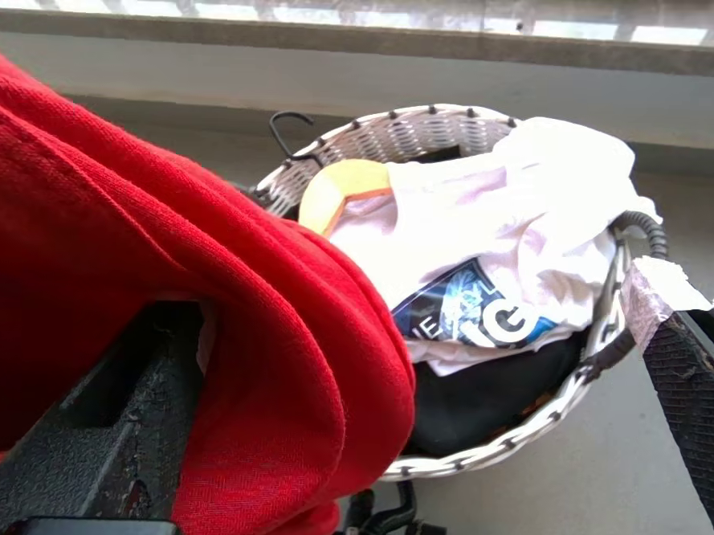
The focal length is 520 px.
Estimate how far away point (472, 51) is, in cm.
64.4
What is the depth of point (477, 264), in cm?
47.0
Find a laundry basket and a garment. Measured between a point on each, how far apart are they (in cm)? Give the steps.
Laundry basket: at (404, 133), depth ≈ 54.7 cm
Garment: at (479, 250), depth ≈ 46.3 cm
Gap in the image plane ≈ 14.4 cm
Depth gap = 54.7 - 46.3 = 8.4 cm
Distance = √(gap in the image plane² + depth gap²) = √(14.4² + 8.4²) = 16.7 cm
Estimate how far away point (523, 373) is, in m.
0.45
